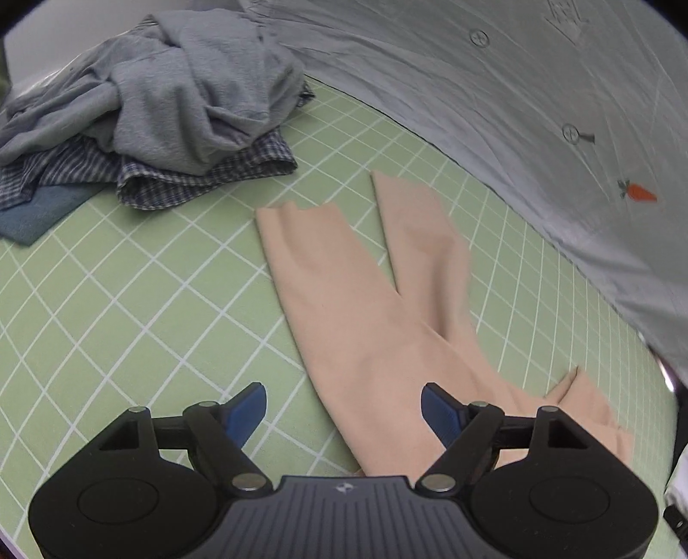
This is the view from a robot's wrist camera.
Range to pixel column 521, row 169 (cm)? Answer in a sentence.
The range from the camera to pixel column 521, row 169 is 40.3 cm.

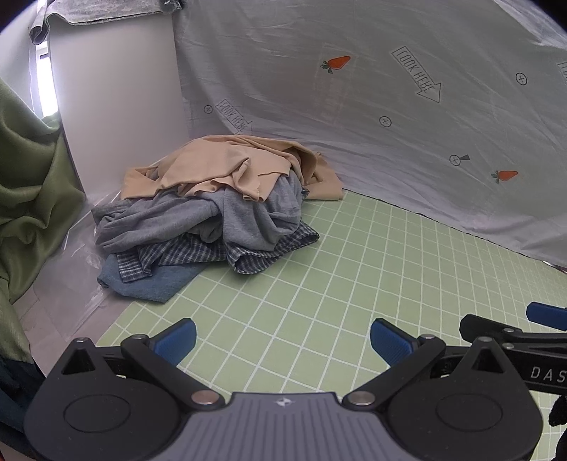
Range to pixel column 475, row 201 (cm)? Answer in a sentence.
The range from the camera to pixel column 475, row 201 is 51.3 cm.

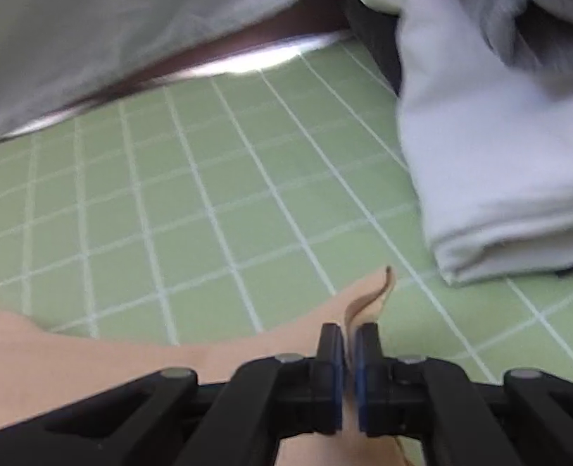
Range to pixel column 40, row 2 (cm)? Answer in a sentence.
The range from the camera to pixel column 40, row 2 is 33.1 cm.

